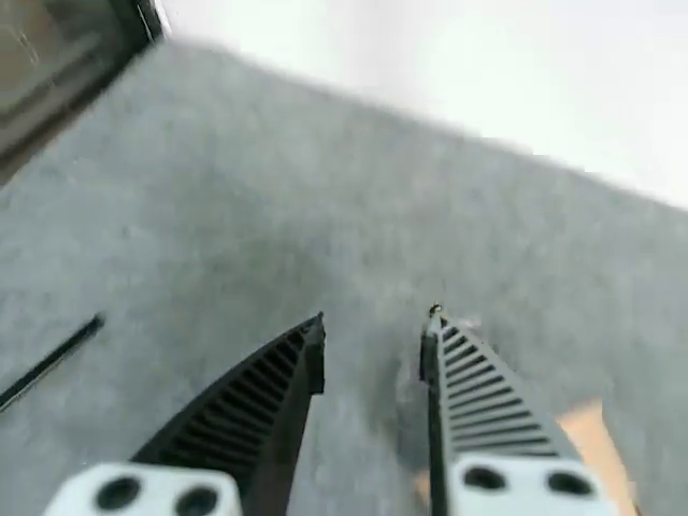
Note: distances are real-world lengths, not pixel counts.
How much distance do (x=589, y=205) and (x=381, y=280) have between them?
120mm

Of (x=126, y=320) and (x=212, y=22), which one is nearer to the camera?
(x=126, y=320)

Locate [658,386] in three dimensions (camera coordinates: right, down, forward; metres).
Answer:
(0.138, 0.056, 0.213)

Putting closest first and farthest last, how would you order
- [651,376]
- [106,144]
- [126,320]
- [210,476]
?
[210,476]
[651,376]
[126,320]
[106,144]

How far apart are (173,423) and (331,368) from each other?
14.2 cm

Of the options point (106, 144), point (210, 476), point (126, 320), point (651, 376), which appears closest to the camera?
point (210, 476)

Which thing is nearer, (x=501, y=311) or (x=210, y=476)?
(x=210, y=476)

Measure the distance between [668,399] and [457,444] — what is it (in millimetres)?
178

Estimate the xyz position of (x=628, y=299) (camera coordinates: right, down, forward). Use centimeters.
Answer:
(13.7, 1.9, 23.4)

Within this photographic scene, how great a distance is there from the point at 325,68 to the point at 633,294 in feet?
0.75

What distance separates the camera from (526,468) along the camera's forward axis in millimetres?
75

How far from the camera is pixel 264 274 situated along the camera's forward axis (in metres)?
0.26

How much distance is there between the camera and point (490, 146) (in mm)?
286

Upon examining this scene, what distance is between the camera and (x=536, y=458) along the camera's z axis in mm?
78

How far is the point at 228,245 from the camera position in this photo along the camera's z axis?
26.7cm

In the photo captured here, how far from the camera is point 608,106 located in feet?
0.85

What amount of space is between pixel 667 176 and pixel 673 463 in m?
0.15

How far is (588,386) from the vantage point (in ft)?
0.71

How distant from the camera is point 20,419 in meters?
0.23

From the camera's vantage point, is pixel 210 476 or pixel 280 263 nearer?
pixel 210 476

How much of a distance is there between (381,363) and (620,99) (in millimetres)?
185

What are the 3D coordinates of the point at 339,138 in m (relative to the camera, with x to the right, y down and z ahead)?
(-0.003, -0.075, 0.300)

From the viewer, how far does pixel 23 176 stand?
0.30m
